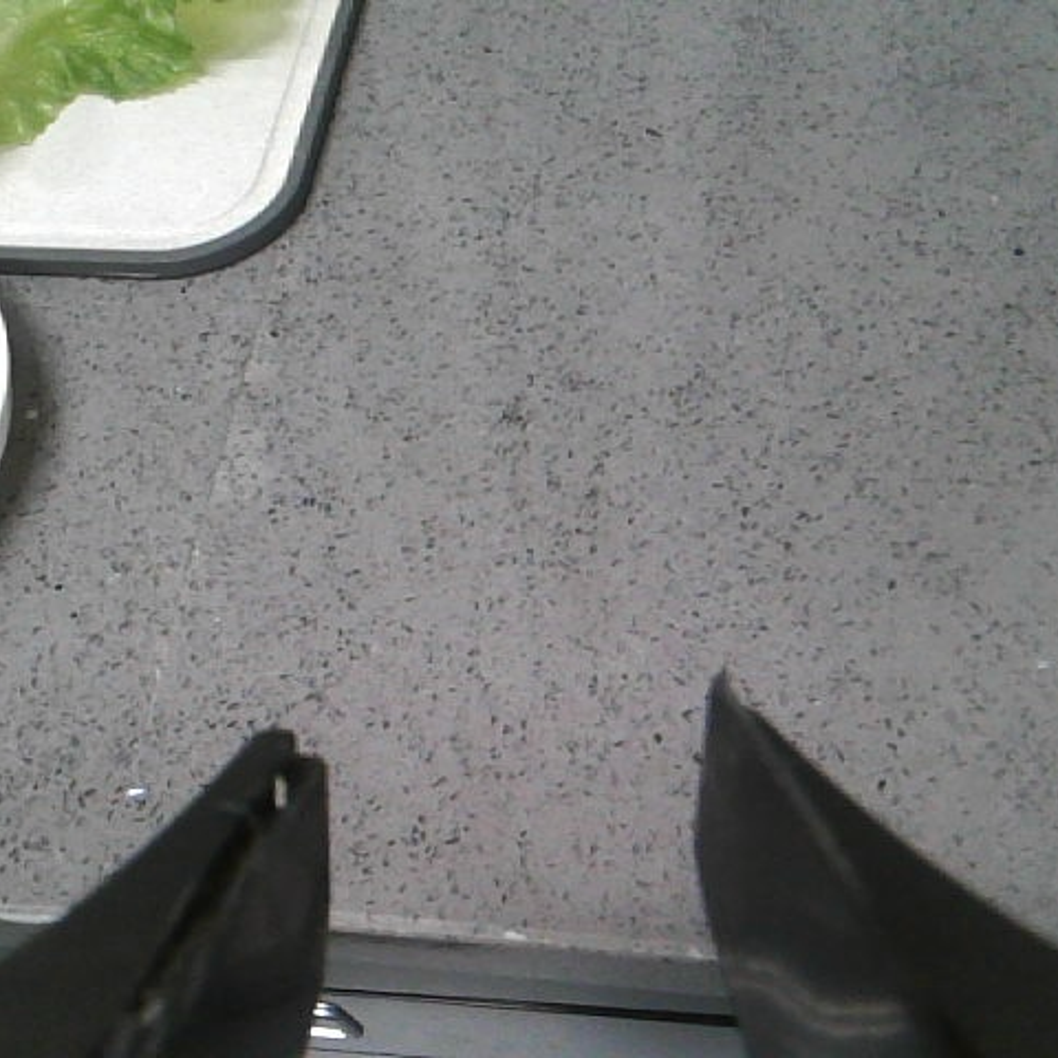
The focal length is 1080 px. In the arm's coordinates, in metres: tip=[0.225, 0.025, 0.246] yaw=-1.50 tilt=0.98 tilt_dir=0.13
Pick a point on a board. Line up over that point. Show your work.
Board: pixel (208, 186)
Going straight down, the gripper lands at: (569, 1039)
Gap right in the picture ≈ -0.109 m
Gap up in the picture ≈ 0.263 m
Picture right, in the arm's axes = (cos(yaw), sin(yaw)) = (cos(-1.50), sin(-1.50)) = (0.071, -0.997)
Picture up, in the arm's axes = (-sin(yaw), cos(yaw)) = (0.997, 0.071)
Move = gap right × picture right + gap up × picture up = -0.109 × (0.071, -0.997) + 0.263 × (0.997, 0.071) = (0.254, 0.127) m
Goal = tip + move = (0.225, 0.025) + (0.254, 0.127) = (0.479, 0.152) m
Distance to move = √(0.254² + 0.127²) = 0.284 m
Lined up before moving (within 0.02 m)? 0.284 ≥ 0.02, so no
